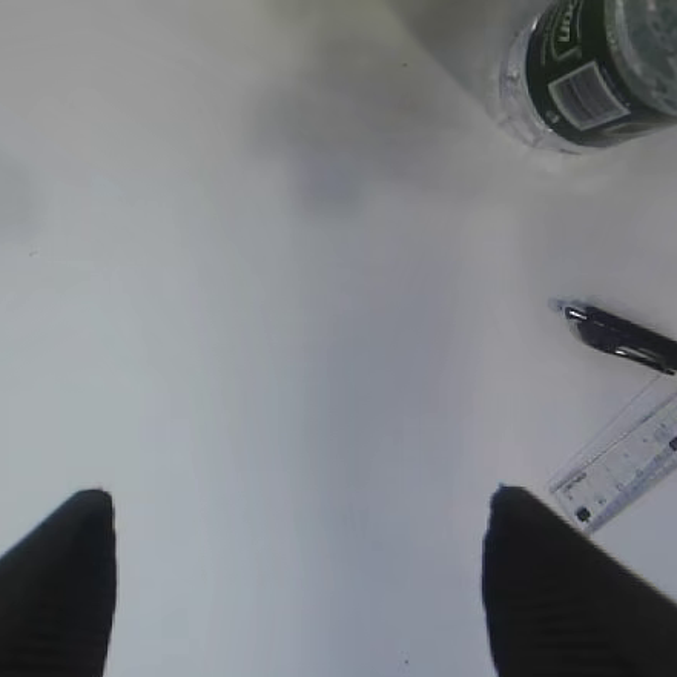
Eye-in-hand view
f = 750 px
Tell me which way, left or right, the TCP should go for the bottle seen at column 625, row 62. -> Right.
What's the remaining forward stroke to the bottle seen at column 625, row 62? -> 0.148 metres.
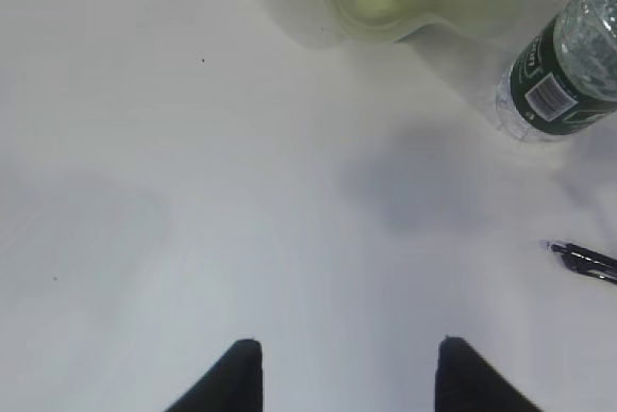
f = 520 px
Tell me which way, left or right, the TCP should go for the pen seen at column 612, row 272. -> Right.
What's the remaining forward stroke to the pen seen at column 612, row 272? -> 0.201 metres.
